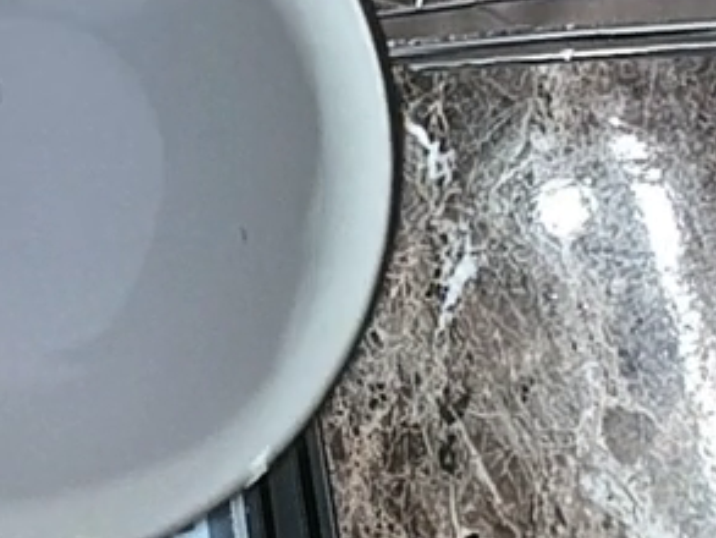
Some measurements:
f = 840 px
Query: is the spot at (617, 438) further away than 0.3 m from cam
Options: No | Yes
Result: No
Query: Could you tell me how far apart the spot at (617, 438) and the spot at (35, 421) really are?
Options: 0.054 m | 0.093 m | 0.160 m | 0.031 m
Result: 0.160 m
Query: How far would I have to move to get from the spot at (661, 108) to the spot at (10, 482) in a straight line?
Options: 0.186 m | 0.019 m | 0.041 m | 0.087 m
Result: 0.186 m
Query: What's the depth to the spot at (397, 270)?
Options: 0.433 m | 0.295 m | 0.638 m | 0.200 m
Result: 0.295 m
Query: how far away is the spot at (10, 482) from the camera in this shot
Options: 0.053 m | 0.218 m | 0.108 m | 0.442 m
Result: 0.108 m
